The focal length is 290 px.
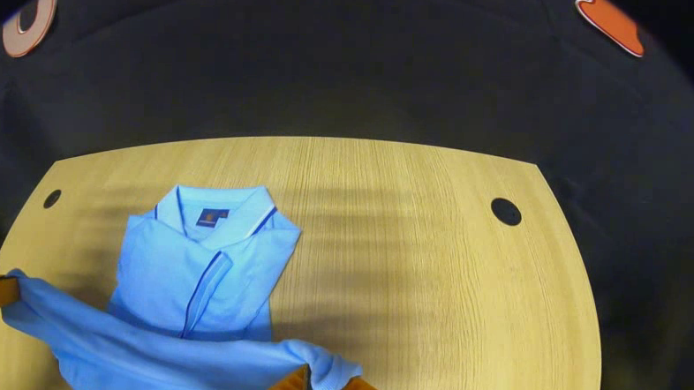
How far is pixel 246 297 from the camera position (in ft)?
0.855

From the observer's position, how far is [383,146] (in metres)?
0.481

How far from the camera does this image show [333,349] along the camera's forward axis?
231mm

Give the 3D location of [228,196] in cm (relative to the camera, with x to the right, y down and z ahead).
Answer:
(-16.3, -0.2, 36.7)

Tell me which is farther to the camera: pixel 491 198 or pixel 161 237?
pixel 491 198

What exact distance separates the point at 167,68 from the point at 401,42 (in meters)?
0.308

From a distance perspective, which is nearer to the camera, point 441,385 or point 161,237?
point 441,385

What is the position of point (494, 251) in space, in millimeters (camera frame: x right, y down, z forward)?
(198, 76, 335)

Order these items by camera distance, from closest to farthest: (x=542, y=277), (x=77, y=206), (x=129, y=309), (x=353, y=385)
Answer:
1. (x=353, y=385)
2. (x=129, y=309)
3. (x=542, y=277)
4. (x=77, y=206)

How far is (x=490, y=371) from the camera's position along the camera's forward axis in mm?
215

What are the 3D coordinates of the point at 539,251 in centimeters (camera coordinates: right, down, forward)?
(29.0, 7.6, 34.4)

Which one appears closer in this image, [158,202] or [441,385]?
[441,385]

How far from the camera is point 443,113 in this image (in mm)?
410

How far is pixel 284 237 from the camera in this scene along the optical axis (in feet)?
1.036

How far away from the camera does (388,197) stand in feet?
1.286

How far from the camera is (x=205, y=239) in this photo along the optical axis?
0.311m

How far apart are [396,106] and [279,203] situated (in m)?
0.236

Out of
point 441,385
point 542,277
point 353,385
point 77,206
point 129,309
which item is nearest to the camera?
point 353,385

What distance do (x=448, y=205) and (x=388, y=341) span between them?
23.5 cm

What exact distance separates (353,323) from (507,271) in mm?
215

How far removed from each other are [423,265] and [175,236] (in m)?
0.309

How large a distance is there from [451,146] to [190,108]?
44.8 centimetres

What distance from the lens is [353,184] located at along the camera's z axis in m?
0.405
